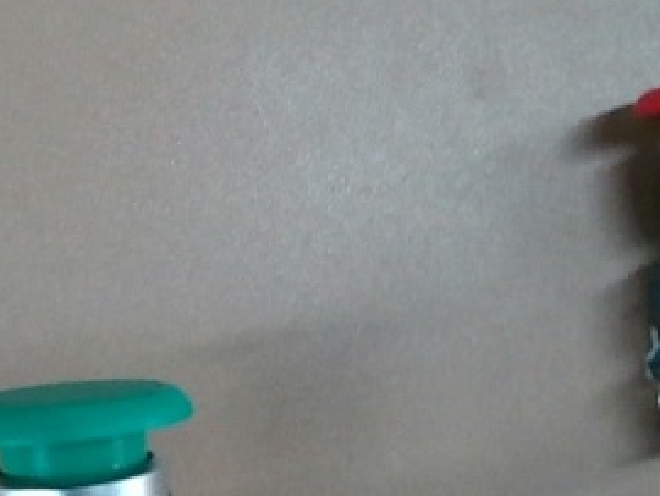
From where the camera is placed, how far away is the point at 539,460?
0.23 metres

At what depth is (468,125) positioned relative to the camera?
22.5cm

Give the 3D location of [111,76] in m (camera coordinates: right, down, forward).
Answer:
(-0.050, -0.039, 0.212)

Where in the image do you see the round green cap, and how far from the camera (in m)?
(72,421), 0.133 m

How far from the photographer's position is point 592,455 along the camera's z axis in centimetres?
22.7

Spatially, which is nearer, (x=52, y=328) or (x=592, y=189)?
(x=52, y=328)

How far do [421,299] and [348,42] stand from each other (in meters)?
0.06

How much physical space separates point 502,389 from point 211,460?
0.07 metres

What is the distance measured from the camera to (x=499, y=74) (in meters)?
0.23

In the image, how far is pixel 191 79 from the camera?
215 millimetres

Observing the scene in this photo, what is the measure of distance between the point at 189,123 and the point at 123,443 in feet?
0.32

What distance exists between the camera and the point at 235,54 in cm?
21.7

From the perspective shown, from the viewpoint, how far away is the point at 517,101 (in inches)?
8.95

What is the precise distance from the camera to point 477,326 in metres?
0.22

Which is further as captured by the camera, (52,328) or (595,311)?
(595,311)

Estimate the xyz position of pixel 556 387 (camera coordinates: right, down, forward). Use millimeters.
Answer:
(50, 32, 226)

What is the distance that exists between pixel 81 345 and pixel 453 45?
0.11 metres
